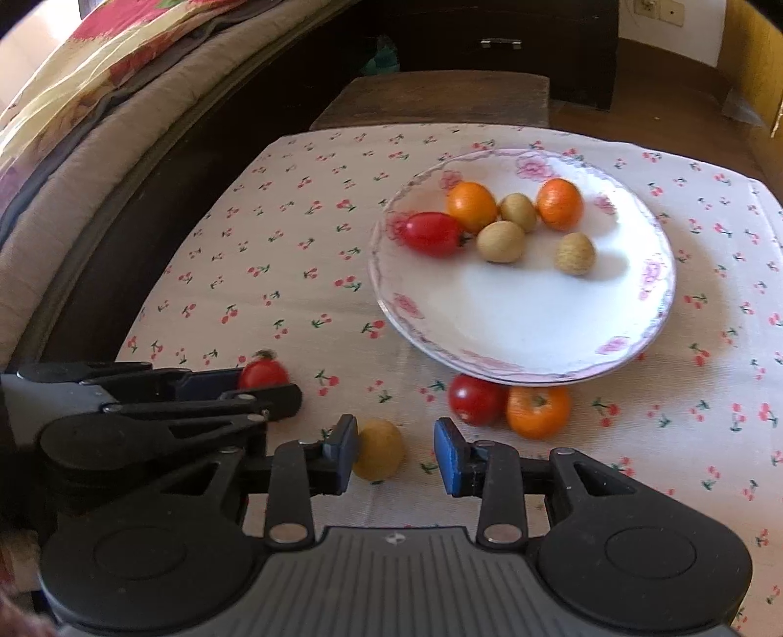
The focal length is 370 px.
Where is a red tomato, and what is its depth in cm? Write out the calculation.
Pixel: (433, 235)
Edge pixels: (402, 227), (459, 239)
Size in pixels = sqrt((459 - 402)**2 + (239 - 227)**2) = 58 px
Physical size ~ 3.6 cm
Distance = focal length * physical size / size in pixels = 370 * 3.6 / 58 = 23.0 cm
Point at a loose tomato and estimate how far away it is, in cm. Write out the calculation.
Pixel: (476, 399)
Edge pixels: (447, 394), (504, 410)
Size in pixels = sqrt((504 - 447)**2 + (410 - 394)**2) = 59 px
Physical size ~ 2.9 cm
Distance = focal length * physical size / size in pixels = 370 * 2.9 / 59 = 18.2 cm
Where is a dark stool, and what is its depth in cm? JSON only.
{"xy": [436, 98], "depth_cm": 35.5}
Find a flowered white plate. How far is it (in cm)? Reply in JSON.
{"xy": [528, 318], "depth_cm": 19.9}
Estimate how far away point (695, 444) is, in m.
0.144
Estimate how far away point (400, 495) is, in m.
0.175
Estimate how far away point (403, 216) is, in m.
0.234
